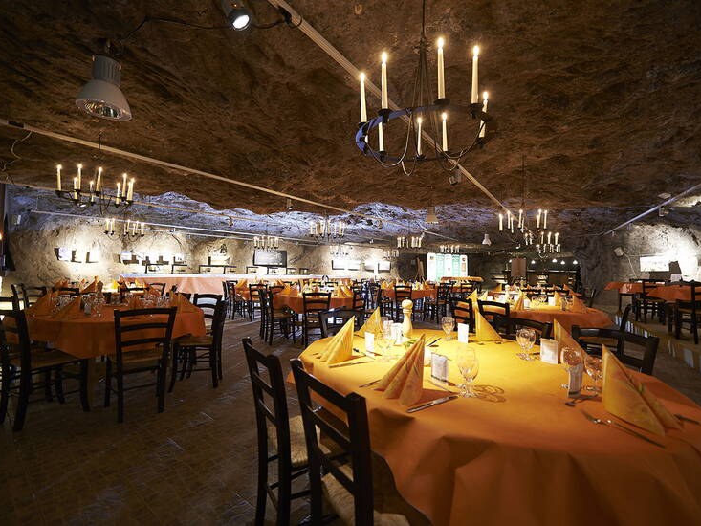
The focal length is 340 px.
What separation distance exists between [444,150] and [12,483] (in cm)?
367

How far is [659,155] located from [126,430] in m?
8.40

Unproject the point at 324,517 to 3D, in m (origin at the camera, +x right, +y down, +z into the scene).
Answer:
(-0.13, 1.34, 1.78)

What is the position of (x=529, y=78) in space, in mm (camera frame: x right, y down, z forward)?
(1927, -1981, 3583)

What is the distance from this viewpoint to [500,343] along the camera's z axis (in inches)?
102

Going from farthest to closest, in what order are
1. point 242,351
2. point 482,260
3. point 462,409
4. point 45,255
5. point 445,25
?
point 482,260, point 45,255, point 242,351, point 445,25, point 462,409

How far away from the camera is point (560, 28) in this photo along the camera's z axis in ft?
9.12

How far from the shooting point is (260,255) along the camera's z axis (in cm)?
1701

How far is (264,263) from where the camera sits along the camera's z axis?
55.8 feet

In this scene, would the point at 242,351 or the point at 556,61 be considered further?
the point at 242,351

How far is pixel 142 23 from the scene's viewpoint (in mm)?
2657

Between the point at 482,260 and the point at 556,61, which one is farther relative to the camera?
the point at 482,260

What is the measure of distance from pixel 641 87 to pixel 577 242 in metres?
14.7

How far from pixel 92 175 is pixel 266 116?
15.1 ft

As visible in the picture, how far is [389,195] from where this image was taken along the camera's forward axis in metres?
8.06

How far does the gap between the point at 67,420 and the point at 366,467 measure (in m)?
3.37

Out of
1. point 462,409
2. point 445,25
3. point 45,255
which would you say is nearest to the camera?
point 462,409

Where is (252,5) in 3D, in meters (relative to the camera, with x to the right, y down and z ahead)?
(-0.77, -2.05, 2.69)

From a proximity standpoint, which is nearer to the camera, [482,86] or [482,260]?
[482,86]

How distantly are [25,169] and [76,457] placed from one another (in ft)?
20.5

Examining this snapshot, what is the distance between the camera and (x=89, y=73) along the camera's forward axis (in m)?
3.45

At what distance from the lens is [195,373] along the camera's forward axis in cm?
455

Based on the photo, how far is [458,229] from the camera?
14.8m
